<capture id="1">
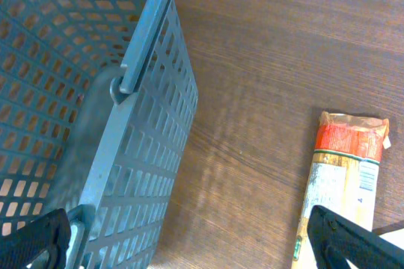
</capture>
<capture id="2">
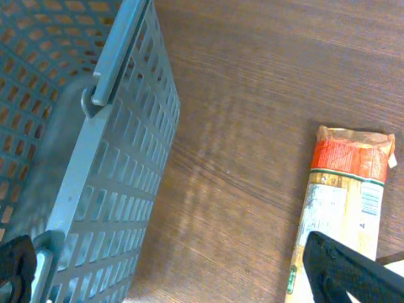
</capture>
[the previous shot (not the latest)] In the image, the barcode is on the right.
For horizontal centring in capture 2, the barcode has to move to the left.
